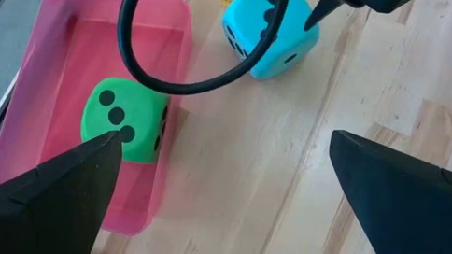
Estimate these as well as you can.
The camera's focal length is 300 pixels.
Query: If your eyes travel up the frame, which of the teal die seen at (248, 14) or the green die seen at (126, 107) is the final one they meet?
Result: the teal die
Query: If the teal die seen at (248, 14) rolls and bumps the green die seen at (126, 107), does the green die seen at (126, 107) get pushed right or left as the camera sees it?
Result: left
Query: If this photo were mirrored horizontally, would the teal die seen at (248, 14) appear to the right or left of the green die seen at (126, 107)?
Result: left
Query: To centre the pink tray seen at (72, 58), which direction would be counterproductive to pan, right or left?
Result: right
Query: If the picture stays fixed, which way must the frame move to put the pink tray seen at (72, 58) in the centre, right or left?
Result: left
